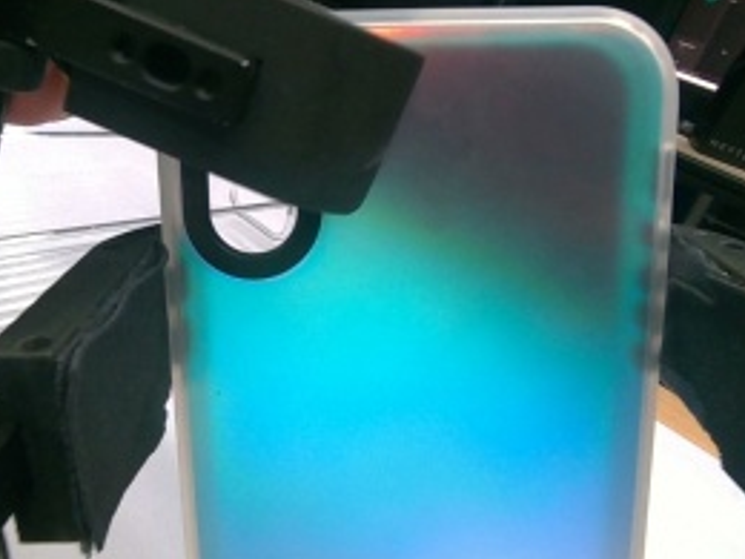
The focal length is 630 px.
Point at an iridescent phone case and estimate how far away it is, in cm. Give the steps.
Position in the image: (414, 354)
Endpoints: (170, 286), (660, 286)
Size in the image = 660 − 170 = 490 px
Physical size ≈ 6.4 cm
Distance = focal length × physical size / size in the image = 630 × 6.4 / 490 = 8.2 cm
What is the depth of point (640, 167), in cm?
7.9
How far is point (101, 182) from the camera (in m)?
0.448
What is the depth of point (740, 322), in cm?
7.1
